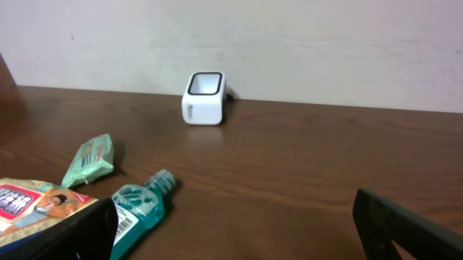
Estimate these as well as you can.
(1) If the gripper moved sideways into the blue mouthwash bottle near (137, 199), which side of the gripper, right or left, would trail behind the contact, as the camera sees it?
Solution: right
(2) To get the snack bag near (37, 203) more centred, should the arm rotate the camera a bit left?
Solution: yes
